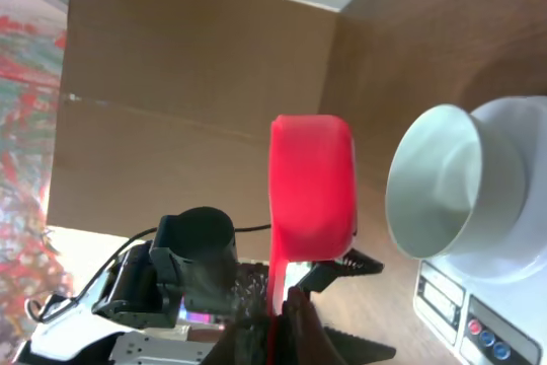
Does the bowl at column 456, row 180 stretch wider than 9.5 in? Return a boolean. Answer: false
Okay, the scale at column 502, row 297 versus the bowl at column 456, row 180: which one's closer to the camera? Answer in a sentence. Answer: Of the scale at column 502, row 297 and the bowl at column 456, row 180, the shallower in depth is the scale.
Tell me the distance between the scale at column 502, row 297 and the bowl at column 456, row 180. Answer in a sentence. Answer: From the scale at column 502, row 297 to the bowl at column 456, row 180 it is 3.9 in.
